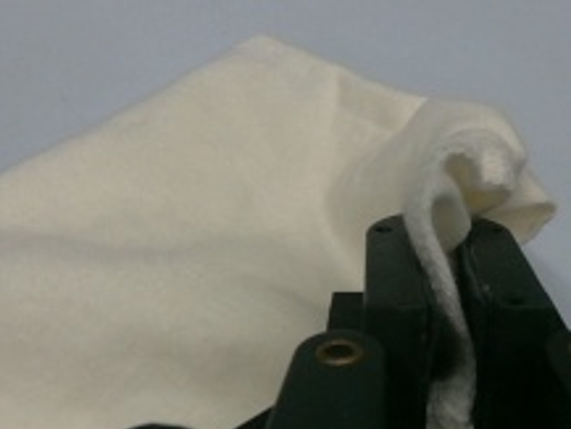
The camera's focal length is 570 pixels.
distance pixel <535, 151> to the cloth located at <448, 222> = 11.5 centimeters
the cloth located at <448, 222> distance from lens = 9.3 centimeters
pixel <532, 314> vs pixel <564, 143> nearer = Pixel <532, 314>
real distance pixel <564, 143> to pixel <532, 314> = 14.3 centimeters
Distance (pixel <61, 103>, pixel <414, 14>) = 13.7 centimeters
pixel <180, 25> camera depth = 23.3 centimeters
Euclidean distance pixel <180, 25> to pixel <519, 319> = 19.7 centimeters
